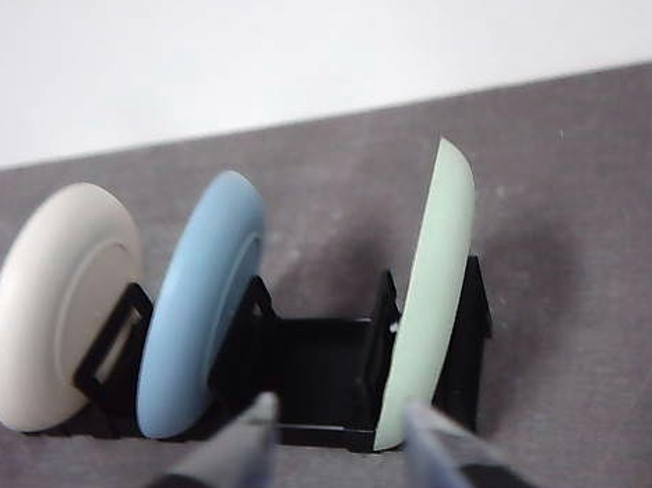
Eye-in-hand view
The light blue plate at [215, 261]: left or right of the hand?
left
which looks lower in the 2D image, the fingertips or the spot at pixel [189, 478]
the spot at pixel [189, 478]
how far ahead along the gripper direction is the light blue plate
25.0 cm
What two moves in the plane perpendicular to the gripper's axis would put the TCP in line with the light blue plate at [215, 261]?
left 7.6 cm, down 4.7 cm
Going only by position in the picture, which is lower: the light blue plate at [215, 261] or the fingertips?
the fingertips
